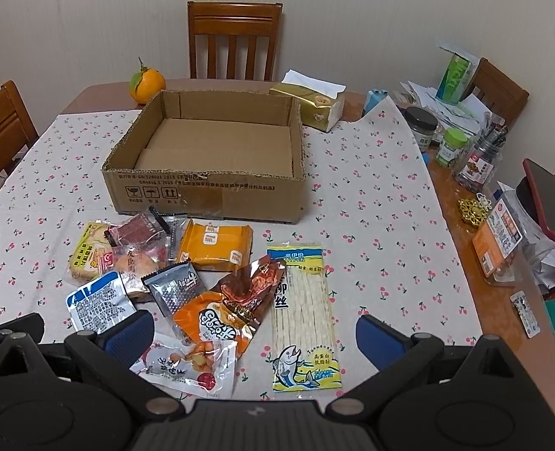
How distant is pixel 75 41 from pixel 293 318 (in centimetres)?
161.1

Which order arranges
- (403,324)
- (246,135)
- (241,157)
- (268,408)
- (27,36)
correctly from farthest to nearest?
(27,36)
(246,135)
(241,157)
(403,324)
(268,408)

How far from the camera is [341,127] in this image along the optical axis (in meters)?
0.618

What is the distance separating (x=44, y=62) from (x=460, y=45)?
2.108 m

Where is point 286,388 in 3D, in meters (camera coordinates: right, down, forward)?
(0.011, 0.156, 0.273)

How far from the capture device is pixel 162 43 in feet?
3.898

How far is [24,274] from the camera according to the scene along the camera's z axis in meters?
0.311

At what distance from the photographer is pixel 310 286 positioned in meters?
0.347

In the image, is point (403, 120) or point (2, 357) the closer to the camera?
point (2, 357)

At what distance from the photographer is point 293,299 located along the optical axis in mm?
336

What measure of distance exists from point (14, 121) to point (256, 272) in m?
0.641

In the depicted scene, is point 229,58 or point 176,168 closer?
point 176,168

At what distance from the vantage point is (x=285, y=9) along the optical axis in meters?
1.117

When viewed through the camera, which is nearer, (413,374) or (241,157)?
(413,374)

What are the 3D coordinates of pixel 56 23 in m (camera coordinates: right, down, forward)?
(-1.043, -1.013, 0.998)

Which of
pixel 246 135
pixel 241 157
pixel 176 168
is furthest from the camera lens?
pixel 246 135

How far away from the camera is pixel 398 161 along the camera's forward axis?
55.1 cm

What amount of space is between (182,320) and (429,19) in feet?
5.112

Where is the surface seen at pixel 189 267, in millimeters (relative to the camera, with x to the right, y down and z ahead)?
(-95, 45, 325)

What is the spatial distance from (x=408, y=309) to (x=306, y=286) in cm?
13.4

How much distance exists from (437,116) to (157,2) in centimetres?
124.6

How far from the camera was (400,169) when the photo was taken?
54.1 centimetres

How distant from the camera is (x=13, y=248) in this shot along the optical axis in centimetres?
33.4
